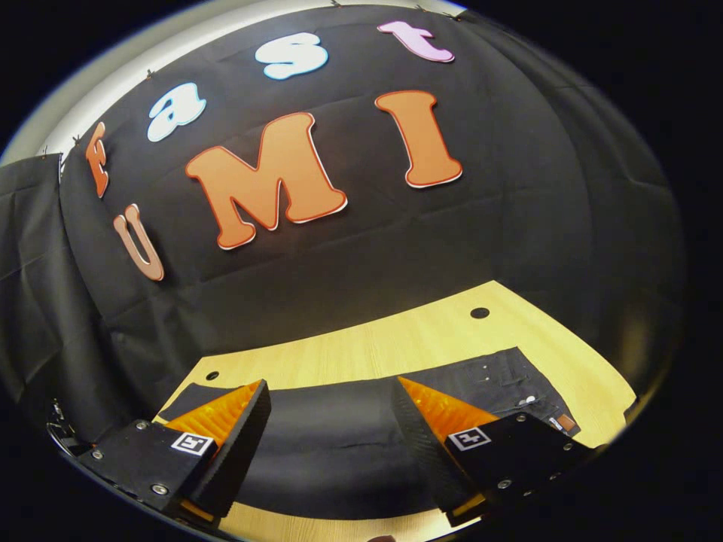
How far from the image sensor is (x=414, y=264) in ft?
2.191

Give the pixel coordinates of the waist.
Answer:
(517, 384)

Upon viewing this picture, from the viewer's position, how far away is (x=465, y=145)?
1.795 feet

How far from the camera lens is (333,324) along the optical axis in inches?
28.17

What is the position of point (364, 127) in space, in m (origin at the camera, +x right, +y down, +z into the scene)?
(0.022, -0.400, 0.498)

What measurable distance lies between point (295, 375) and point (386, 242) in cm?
46.2

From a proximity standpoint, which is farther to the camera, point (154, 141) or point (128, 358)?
point (128, 358)

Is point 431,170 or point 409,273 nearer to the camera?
point 431,170

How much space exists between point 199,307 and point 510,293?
0.990m

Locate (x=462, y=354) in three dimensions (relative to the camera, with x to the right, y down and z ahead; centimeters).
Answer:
(23.4, 20.8, 48.4)

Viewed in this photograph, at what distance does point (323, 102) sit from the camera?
1.498 feet

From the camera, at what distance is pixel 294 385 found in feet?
1.666

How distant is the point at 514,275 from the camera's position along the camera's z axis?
740mm

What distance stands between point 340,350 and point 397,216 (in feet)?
1.422

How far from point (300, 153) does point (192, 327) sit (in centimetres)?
70.8

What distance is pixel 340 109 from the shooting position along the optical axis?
18.54 inches

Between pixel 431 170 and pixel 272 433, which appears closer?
pixel 272 433

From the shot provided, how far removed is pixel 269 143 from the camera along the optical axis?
0.468 meters
